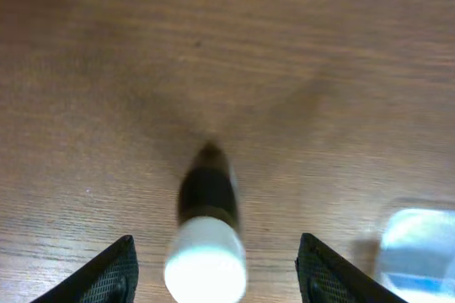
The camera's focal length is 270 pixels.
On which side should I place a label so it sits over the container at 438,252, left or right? right
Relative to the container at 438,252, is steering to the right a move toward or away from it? toward
